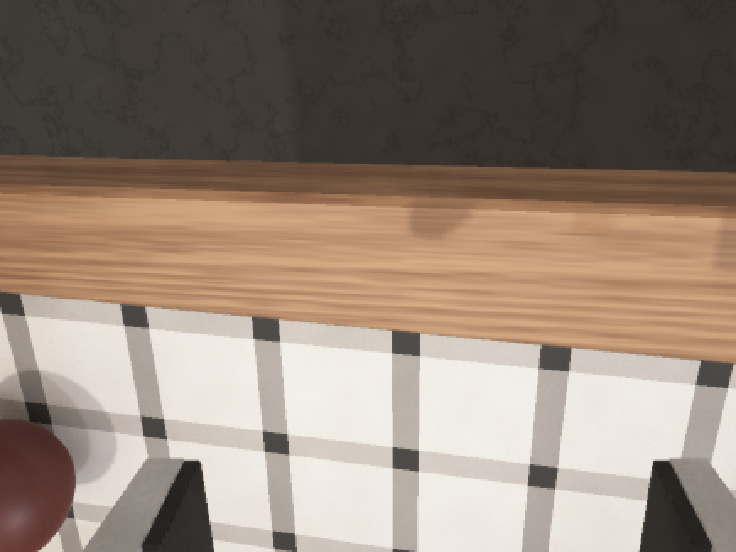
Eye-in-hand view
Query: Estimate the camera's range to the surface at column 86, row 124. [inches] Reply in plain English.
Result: The distance from the camera to the surface at column 86, row 124 is 40.5 in.
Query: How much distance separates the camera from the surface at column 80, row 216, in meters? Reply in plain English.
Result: Seen from the camera, the surface at column 80, row 216 lies at a depth of 0.174 m.
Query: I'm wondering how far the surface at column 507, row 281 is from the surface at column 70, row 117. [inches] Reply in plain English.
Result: The direct distance between the surface at column 70, row 117 and the surface at column 507, row 281 works out to 40.5 in.
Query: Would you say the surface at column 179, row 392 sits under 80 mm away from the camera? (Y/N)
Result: N
